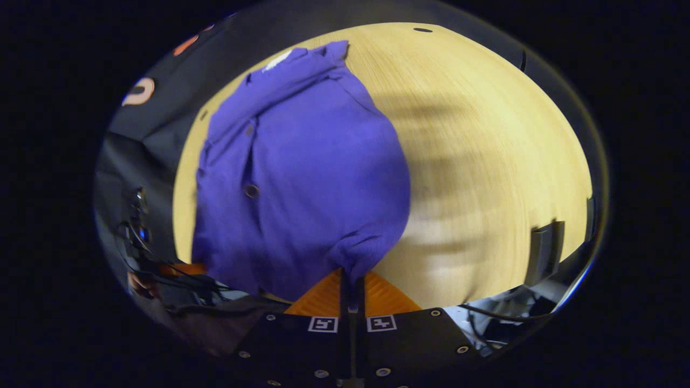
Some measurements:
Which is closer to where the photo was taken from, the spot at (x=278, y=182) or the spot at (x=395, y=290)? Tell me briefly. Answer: It looks like the spot at (x=395, y=290) is nearer.
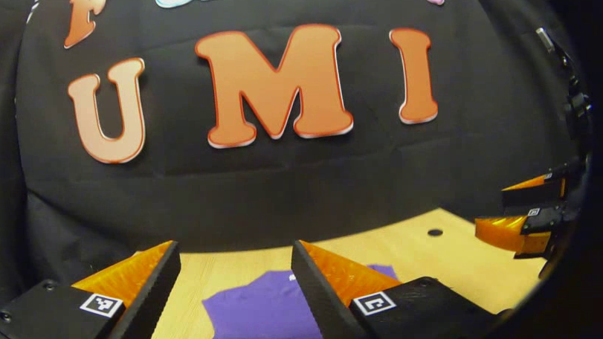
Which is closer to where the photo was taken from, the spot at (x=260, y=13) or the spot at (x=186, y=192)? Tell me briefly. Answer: It looks like the spot at (x=260, y=13) is nearer.
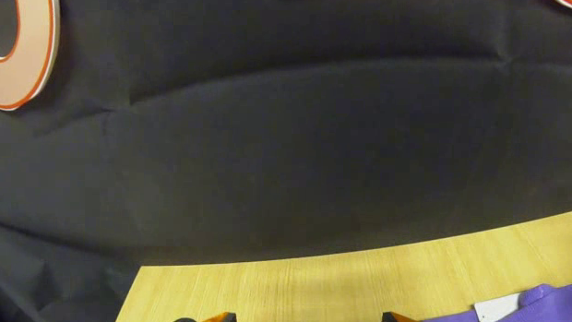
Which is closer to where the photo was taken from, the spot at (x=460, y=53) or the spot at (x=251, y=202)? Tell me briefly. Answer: It looks like the spot at (x=460, y=53) is nearer.
